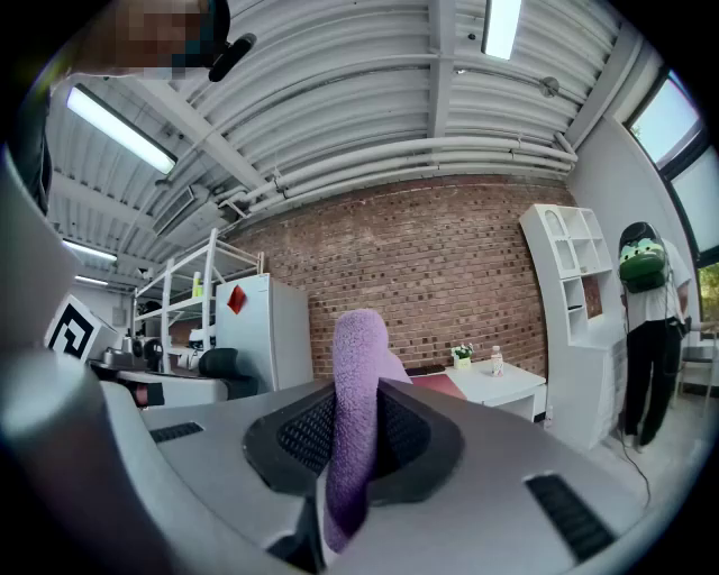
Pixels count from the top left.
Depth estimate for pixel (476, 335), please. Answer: approx. 4.0 feet
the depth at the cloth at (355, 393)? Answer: approx. 0.3 feet
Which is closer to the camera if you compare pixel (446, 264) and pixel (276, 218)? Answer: pixel (446, 264)
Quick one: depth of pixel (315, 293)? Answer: approx. 5.1 feet
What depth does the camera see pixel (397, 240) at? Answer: approx. 4.8 feet
